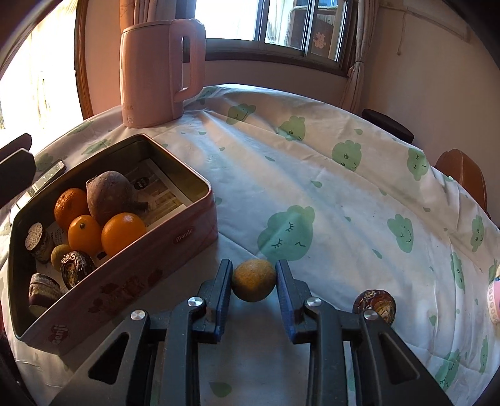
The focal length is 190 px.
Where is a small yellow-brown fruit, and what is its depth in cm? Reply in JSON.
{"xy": [253, 280], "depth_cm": 10.2}
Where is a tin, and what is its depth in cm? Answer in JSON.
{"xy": [131, 274], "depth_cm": 9.6}
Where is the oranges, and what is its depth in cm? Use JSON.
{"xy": [122, 232], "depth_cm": 11.3}
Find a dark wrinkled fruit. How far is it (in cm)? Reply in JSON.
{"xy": [375, 304], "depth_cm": 10.3}
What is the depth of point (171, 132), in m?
0.27
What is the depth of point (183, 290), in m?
0.12
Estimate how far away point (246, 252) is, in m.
0.15
